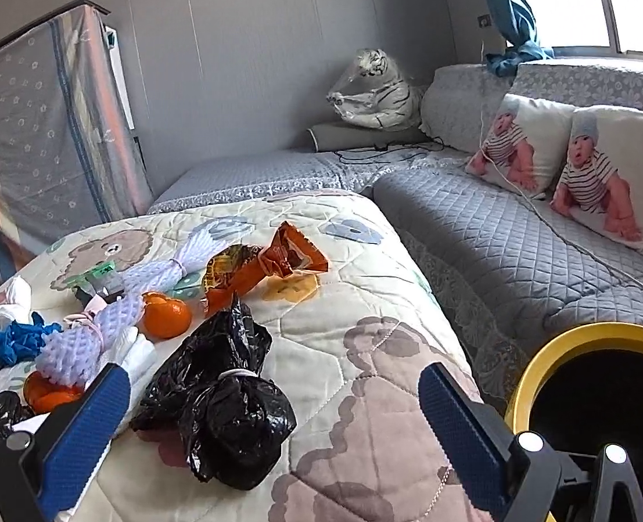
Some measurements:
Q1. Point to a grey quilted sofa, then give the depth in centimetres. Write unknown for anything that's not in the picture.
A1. column 526, row 247, 68cm

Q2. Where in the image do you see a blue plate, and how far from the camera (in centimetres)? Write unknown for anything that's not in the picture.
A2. unknown

